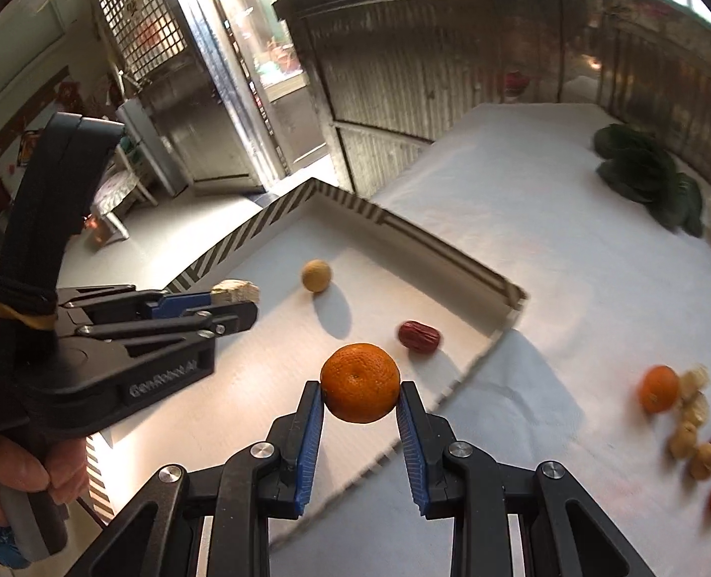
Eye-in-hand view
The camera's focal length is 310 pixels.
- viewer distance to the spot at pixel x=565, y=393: 15 cm
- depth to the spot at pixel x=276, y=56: 142 cm
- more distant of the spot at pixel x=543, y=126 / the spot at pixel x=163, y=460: The spot at pixel x=543, y=126
